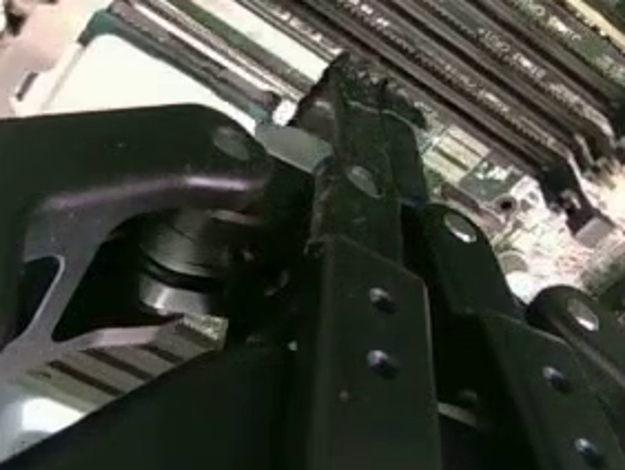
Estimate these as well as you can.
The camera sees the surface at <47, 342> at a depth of 9.7 cm.
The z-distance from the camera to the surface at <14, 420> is 23.8 cm.
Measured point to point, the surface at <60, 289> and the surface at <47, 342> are 0.7 cm apart.
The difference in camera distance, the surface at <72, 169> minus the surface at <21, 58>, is -8.3 cm.
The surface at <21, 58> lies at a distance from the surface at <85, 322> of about 8.9 cm.
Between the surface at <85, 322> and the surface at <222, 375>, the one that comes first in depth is the surface at <222, 375>.
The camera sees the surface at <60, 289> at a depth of 9.4 cm.
